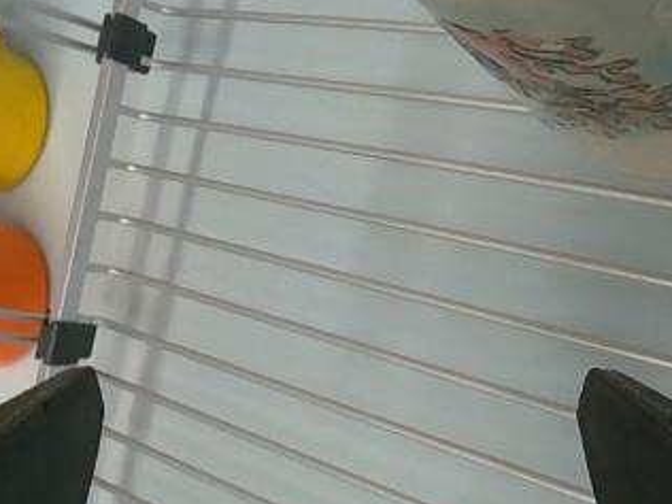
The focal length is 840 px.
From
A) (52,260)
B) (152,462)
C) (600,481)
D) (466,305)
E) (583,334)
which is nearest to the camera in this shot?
(600,481)

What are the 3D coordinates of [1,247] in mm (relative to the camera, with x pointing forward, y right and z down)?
(439, -176, -2)

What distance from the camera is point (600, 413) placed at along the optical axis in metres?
0.14

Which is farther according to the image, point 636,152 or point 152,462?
point 152,462

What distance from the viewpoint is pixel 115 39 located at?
35.3cm

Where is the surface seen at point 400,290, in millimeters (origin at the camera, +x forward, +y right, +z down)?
(339, 26, 16)

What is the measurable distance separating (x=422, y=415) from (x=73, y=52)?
28.7cm

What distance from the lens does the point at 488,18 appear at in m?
0.15

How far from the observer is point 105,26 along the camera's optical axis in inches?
14.00

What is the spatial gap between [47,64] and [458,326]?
293 millimetres

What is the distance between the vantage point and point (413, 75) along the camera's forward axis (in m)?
0.35

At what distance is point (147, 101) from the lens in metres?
0.43

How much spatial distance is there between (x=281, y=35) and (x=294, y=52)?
1.2 centimetres

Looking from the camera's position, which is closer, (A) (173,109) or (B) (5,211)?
(A) (173,109)

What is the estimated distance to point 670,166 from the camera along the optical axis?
0.751ft

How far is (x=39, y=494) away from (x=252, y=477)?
263mm

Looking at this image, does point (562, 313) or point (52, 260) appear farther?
point (52, 260)

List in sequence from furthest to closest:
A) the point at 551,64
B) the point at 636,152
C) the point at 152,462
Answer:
the point at 152,462, the point at 636,152, the point at 551,64

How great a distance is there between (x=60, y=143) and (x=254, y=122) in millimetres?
136

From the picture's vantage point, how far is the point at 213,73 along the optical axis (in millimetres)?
407

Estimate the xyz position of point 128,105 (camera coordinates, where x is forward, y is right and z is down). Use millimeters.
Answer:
(441, -109, -76)

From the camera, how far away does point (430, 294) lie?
1.105 feet

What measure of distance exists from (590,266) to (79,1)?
0.32 meters
